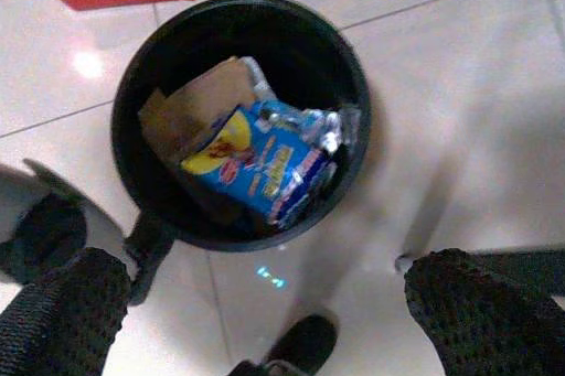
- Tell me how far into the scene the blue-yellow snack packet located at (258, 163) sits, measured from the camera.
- The blue-yellow snack packet located at (258, 163) is at a depth of 51.2 cm.
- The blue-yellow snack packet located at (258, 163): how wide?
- The estimated width of the blue-yellow snack packet located at (258, 163) is 13.7 cm.
